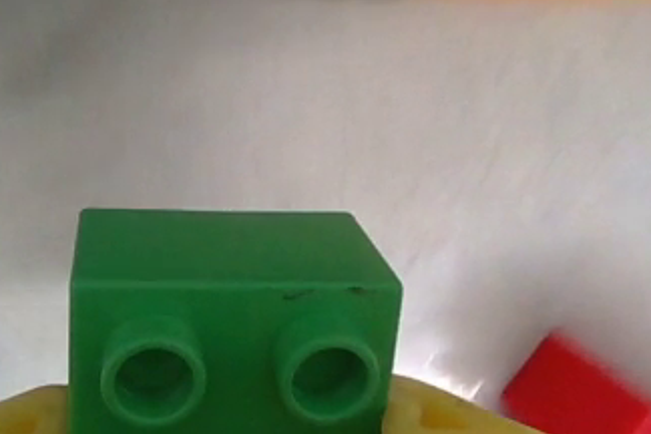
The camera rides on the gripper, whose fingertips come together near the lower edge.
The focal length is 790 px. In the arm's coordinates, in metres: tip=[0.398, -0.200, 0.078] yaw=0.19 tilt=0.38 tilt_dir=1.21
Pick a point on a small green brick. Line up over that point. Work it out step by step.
Small green brick: at (232, 420)
Where the gripper would land: (222, 429)
Error right in the image ≈ -0.002 m
Error up in the image ≈ 0.009 m
Image right, in the arm's axes = (cos(yaw), sin(yaw)) = (cos(0.19), sin(0.19)) = (0.982, 0.189)
Image up, in the arm's axes = (-sin(yaw), cos(yaw)) = (-0.189, 0.982)
Move = error right × image right + error up × image up = -0.002 × (0.982, 0.189) + 0.009 × (-0.189, 0.982) = (-0.004, 0.008) m
Goal = tip + move = (0.398, -0.200) + (-0.004, 0.008) = (0.394, -0.192) m
Length of the move = √((-0.004)² + 0.008²) = 0.009 m
Already lined up (within 0.02 m)? 0.009 < 0.02, so yes
